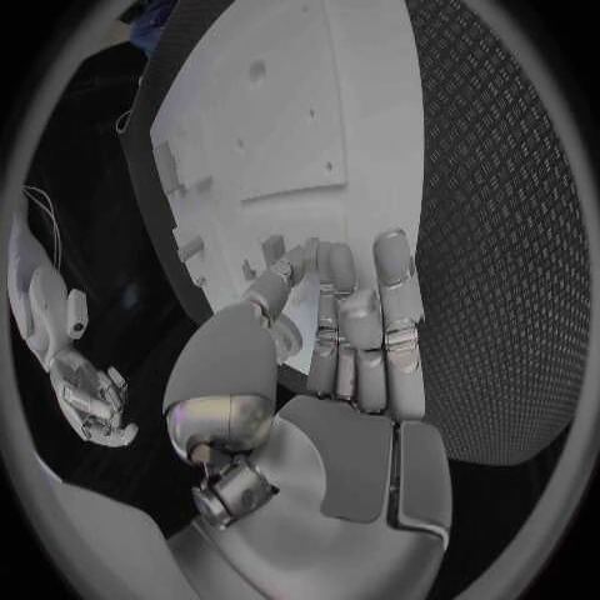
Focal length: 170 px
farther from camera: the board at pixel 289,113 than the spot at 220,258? No.
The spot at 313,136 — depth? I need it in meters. About 0.091 m.
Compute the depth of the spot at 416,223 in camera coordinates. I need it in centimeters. About 9.3 cm.
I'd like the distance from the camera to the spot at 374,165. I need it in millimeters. About 89 mm.
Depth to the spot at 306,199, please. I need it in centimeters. About 12.4 cm.
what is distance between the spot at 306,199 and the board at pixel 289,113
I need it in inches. About 2.2 in.
